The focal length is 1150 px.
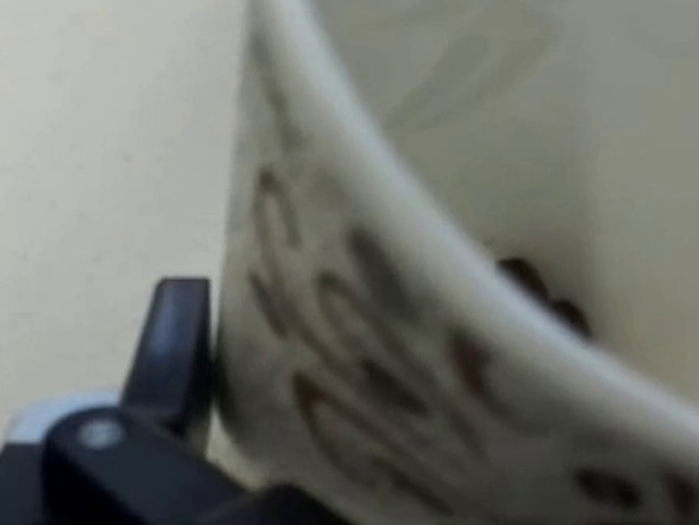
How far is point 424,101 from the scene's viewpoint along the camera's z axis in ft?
0.47

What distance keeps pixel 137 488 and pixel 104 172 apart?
0.304ft

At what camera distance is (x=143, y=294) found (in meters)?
0.18

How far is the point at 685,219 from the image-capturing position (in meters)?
0.15

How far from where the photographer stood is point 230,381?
0.14 m

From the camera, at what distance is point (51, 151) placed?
7.40 inches

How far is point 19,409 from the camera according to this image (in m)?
0.17

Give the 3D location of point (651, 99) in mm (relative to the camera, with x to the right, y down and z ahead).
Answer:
(37, -20, 141)

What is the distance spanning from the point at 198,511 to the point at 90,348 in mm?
83

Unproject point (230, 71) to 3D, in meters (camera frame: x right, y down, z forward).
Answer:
(-0.021, -0.034, 0.203)

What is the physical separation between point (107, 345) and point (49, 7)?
2.53 inches

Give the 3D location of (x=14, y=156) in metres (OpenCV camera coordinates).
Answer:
(-0.055, -0.017, 0.186)

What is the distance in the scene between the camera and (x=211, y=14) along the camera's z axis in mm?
207

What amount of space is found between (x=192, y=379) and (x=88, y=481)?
25 millimetres

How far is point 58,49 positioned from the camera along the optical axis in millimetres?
197

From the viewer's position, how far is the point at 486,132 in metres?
0.15
